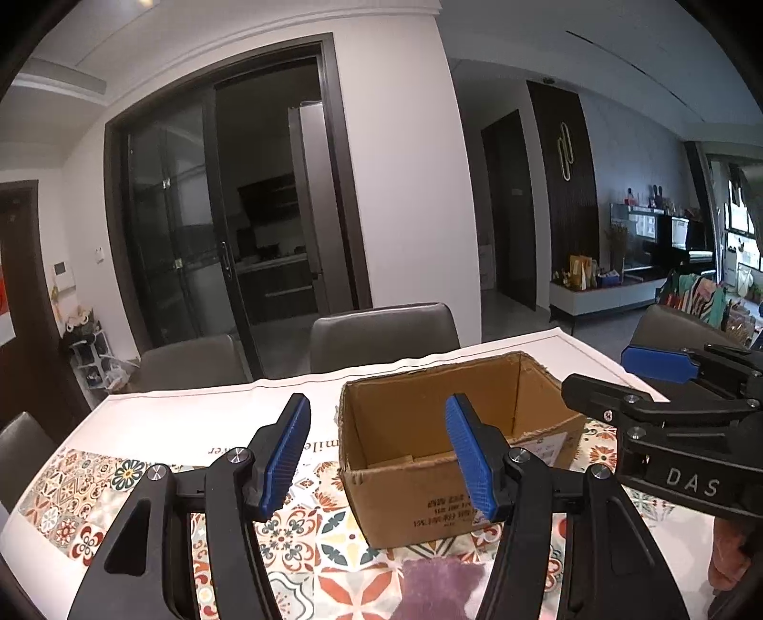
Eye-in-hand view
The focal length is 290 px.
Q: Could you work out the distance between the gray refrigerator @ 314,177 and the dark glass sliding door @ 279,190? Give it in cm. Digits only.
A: 203.4
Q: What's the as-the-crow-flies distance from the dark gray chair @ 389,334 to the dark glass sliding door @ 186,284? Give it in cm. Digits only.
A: 141.8
